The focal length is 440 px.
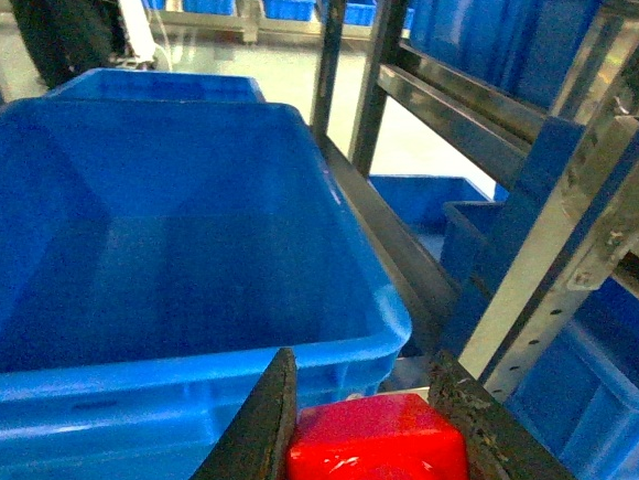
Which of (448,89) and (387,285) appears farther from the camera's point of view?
(448,89)

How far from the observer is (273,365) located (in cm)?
8.3

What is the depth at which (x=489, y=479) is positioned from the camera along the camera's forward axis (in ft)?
0.22

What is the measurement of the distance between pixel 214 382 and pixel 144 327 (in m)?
0.29

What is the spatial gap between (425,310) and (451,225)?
0.35m

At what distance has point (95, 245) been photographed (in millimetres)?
565

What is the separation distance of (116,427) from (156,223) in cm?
45.2

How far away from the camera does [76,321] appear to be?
0.46m

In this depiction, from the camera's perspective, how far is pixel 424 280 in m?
0.55

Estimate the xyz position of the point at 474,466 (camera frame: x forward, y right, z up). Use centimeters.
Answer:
(7.1, 2.5, -3.7)

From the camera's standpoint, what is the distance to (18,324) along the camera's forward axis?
0.44 m

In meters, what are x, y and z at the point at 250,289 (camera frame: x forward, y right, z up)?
(0.523, -0.082, -0.059)

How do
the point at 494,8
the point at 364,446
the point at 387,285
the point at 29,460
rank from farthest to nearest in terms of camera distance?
the point at 494,8
the point at 387,285
the point at 29,460
the point at 364,446

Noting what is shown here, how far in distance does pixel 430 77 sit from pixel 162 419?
29.95 inches

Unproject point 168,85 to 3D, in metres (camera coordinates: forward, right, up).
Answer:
(0.974, -0.331, 0.337)

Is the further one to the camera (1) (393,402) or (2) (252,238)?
(2) (252,238)

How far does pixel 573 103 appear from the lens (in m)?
0.29

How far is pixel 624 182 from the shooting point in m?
0.33

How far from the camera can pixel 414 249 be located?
597 millimetres

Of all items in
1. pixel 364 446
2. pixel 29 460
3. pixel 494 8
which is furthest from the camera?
pixel 494 8

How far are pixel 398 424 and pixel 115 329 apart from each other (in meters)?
0.45

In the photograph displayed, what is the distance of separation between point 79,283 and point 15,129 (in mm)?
179
